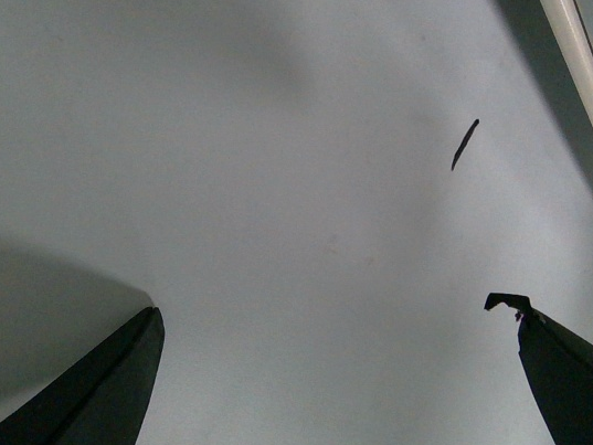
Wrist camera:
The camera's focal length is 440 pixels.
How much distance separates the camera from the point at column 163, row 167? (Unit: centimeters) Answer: around 10 cm
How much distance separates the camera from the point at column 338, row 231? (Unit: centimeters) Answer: around 13 cm
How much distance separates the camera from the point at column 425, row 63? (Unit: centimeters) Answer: around 14 cm
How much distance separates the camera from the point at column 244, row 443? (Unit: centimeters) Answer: around 12 cm
